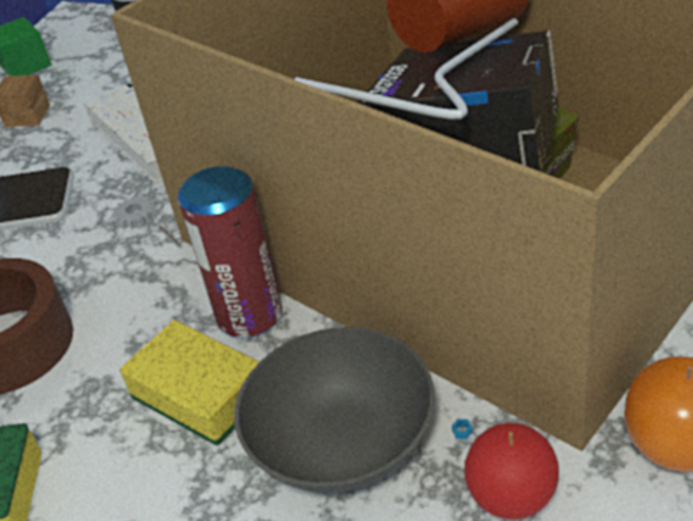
**Question:** Is the surface at column 239, row 233 out past 1000 mm from the camera? Answer yes or no.
**Answer:** no

**Question:** I want to know how far the can at column 232, row 251 is from the camera. Answer in a sentence.
**Answer:** From the viewpoint of this photo, the can at column 232, row 251 is 703 mm away.

**Question:** From the camera's point of view, which is nearer: the surface at column 48, row 220 or the surface at column 20, row 331? Answer in a sentence.
**Answer:** Of the surface at column 48, row 220 and the surface at column 20, row 331, the one in front from the camera's view is the surface at column 20, row 331.

**Question:** If I'm looking through this camera, how far away is the surface at column 426, row 271? Answer in a sentence.
**Answer:** The surface at column 426, row 271 appears at a camera distance of 645 mm.

**Question:** Based on this photo, what's the distance between the surface at column 239, row 233 and the surface at column 145, row 107? Answer in a sentence.
**Answer:** The real-world distance between the surface at column 239, row 233 and the surface at column 145, row 107 is approximately 145 mm.

